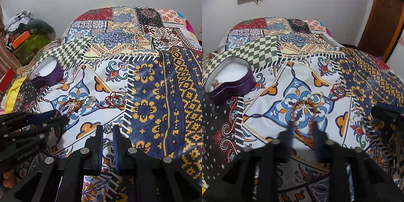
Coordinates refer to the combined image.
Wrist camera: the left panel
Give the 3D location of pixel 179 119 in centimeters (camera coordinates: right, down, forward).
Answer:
(9.5, 2.3, 11.4)

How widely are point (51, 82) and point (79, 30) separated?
41.5 centimetres

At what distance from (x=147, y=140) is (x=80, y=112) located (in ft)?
0.38

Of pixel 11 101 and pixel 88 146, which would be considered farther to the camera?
pixel 11 101

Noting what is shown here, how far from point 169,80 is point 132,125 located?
0.10 m

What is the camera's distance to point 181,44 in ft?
1.11

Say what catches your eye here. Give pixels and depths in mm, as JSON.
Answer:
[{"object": "small silver earring", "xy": [107, 129], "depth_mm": 161}]

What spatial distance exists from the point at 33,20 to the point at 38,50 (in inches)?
22.26

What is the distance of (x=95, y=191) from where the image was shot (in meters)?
0.11

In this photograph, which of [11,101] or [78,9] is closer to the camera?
[11,101]

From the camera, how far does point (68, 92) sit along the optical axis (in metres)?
0.23

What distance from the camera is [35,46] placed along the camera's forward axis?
4.076ft

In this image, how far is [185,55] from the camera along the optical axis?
16.3 centimetres

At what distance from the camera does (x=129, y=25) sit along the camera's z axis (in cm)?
45.9

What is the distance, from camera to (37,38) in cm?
124.3

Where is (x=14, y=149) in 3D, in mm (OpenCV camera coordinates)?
(-90, 50, 84)

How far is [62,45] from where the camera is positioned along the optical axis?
0.35 metres

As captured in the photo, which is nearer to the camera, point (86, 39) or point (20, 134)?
point (20, 134)
